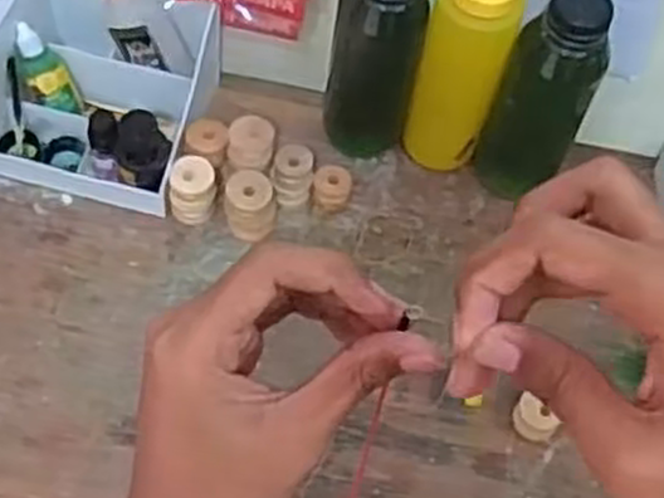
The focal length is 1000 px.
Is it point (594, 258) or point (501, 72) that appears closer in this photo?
point (594, 258)

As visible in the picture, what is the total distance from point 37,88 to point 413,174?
293 mm

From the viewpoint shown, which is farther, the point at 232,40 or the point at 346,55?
the point at 232,40

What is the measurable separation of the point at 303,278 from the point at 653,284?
10.8 centimetres

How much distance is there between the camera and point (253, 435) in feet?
1.104

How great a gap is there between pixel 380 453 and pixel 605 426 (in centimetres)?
40.4

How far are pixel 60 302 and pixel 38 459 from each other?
0.111 meters

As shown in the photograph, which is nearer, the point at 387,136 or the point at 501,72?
the point at 501,72

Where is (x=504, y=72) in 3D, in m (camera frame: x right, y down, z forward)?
(0.120, -0.123, 0.695)

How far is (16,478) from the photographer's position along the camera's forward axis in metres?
0.649

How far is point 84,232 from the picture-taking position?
0.737 meters

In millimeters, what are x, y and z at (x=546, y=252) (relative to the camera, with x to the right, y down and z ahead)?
(61, 1, 287)

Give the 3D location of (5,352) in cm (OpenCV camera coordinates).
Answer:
(-22.3, 7.1, 68.3)

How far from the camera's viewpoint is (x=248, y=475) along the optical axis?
0.337 metres

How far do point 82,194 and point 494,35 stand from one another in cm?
32.3

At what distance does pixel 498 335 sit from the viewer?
0.999ft

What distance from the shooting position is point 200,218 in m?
0.747

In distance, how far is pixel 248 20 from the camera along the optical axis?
741mm

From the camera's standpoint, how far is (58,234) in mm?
732

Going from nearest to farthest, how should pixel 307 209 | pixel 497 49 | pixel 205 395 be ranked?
1. pixel 205 395
2. pixel 497 49
3. pixel 307 209

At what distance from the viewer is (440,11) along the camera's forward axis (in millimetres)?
668

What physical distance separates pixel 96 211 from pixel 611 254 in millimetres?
531

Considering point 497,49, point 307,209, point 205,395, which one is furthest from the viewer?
point 307,209
